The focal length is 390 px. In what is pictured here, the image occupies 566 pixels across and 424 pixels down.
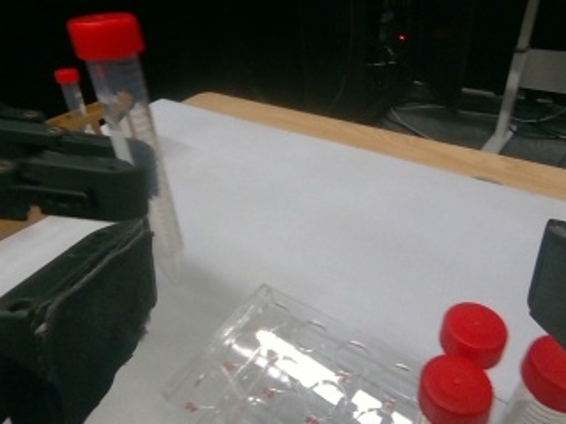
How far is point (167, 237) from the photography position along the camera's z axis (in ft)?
0.566

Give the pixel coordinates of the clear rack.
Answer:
(282, 363)

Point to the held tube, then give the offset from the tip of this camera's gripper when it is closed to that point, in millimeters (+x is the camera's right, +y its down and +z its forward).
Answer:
[126, 106], offset (-70, -43, 26)

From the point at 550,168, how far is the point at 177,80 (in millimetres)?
1390

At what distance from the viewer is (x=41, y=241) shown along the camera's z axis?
1.311ft

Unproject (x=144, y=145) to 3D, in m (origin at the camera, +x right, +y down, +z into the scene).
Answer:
(-0.053, -0.025, 0.149)

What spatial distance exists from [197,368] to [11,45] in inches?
49.37

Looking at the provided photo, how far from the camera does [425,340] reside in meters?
0.260

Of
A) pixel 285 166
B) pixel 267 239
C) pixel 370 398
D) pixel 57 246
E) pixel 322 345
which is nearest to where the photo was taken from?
pixel 370 398

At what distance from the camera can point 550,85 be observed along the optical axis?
144.1 centimetres

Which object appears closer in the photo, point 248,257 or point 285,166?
point 248,257

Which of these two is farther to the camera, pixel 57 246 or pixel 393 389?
pixel 57 246

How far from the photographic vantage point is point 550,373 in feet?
0.358

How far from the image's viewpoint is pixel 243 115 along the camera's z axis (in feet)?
2.112

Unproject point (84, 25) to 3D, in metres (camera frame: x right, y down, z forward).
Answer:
(-0.064, -0.060, 0.127)

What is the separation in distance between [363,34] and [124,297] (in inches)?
64.77

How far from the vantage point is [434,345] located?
0.839ft

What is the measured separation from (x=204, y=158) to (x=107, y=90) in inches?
14.68

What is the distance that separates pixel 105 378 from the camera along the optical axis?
7.0 centimetres
